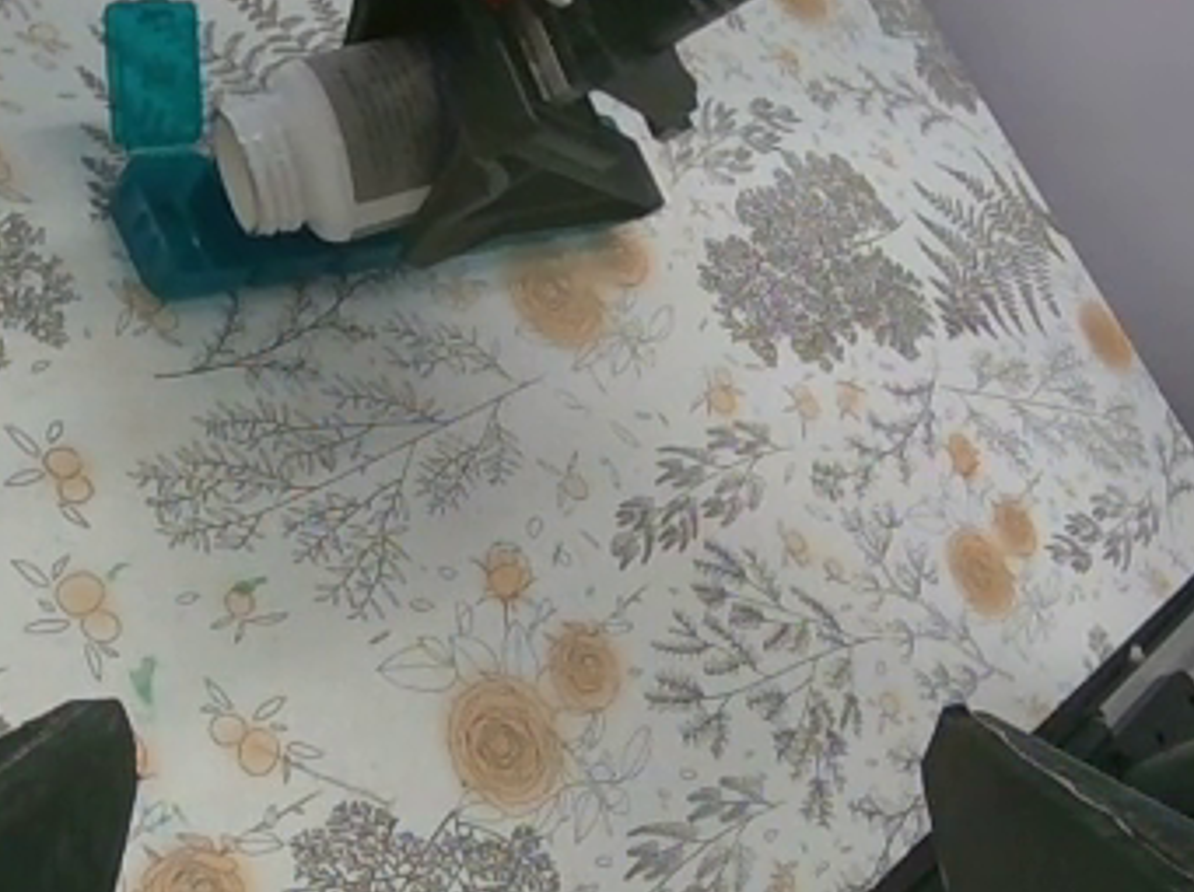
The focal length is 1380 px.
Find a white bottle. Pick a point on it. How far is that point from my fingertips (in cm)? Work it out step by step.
Where the fingertips would meet: pixel (530, 742), depth ≈ 14.9 cm
White bottle: pixel (334, 152), depth ≈ 36.3 cm
Forward = object depth − fingertip depth = 36.3 − 14.9 = 21.4 cm
Right of the fingertips ≈ -5.4 cm
Down from the fingertips ≈ -13.0 cm
Straight-line distance = √(forward² + right² + down²) = √(21.4² + (-5.4)² + (-13.0)²) = 25.6 cm
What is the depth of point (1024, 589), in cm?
58.5
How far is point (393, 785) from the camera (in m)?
0.38
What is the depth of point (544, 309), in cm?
48.3
